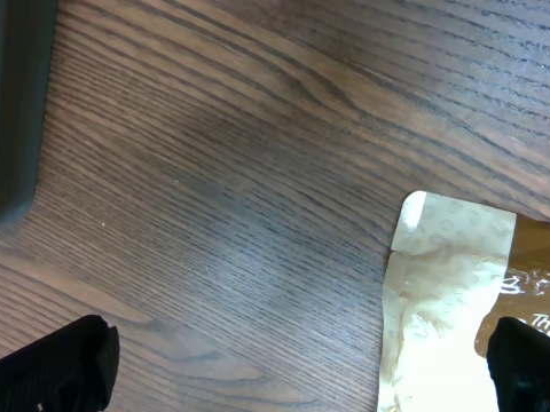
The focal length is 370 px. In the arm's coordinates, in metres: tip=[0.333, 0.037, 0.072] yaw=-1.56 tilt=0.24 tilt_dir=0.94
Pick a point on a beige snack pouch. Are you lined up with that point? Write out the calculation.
Beige snack pouch: pixel (486, 264)
Where the gripper would land: (322, 226)
Error right in the image ≈ 0.071 m
Error up in the image ≈ -0.010 m
Image right, in the arm's axes = (cos(yaw), sin(yaw)) = (cos(-1.56), sin(-1.56)) = (0.011, -1.000)
Image up, in the arm's axes = (-sin(yaw), cos(yaw)) = (1.000, 0.011)
Move = error right * image right + error up * image up = 0.071 * (0.011, -1.000) + (-0.010) * (1.000, 0.011) = (-0.009, -0.071) m
New position = tip + move = (0.333, 0.037) + (-0.009, -0.071) = (0.324, -0.034) m
Distance to move = sqrt((-0.009)^2 + (-0.071)^2) = 0.072 m
Lined up (within 0.02 m)? 0.072 >= 0.02, so no
